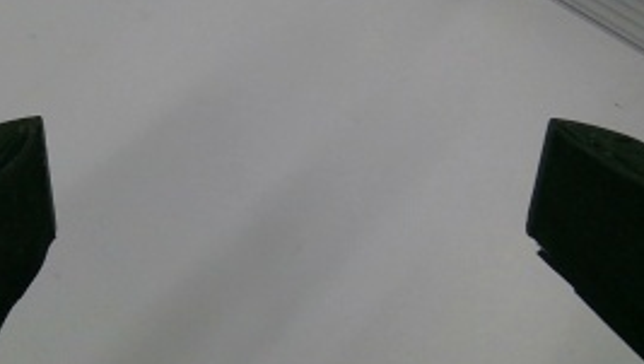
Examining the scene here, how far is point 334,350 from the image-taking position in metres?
0.238

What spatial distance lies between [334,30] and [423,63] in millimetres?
55

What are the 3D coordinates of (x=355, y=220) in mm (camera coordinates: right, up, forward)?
(16, -18, 263)

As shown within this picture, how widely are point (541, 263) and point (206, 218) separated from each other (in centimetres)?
16.3

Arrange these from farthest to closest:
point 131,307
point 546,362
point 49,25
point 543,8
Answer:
point 543,8, point 49,25, point 546,362, point 131,307

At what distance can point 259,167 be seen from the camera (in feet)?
0.870

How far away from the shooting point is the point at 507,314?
0.258m

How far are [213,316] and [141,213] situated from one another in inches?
2.37

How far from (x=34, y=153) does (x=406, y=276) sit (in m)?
0.203

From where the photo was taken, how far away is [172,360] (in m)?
0.225

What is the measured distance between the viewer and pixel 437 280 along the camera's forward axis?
25.8 centimetres

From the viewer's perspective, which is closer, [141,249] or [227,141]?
[141,249]

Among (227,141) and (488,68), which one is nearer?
(227,141)

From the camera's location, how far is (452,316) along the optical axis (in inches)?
9.96

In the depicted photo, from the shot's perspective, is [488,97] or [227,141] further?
[488,97]

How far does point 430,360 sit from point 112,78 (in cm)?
21.1

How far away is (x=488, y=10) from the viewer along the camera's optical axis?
0.328 m

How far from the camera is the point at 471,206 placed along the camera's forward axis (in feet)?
0.906

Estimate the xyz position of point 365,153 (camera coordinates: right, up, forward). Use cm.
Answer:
(2.2, 1.6, 27.8)

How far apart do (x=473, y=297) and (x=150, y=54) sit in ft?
0.682

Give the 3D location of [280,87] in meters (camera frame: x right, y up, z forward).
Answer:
(-0.023, 0.052, 0.285)

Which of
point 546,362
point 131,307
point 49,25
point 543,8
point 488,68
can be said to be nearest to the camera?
point 131,307

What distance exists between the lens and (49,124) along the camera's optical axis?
0.255m
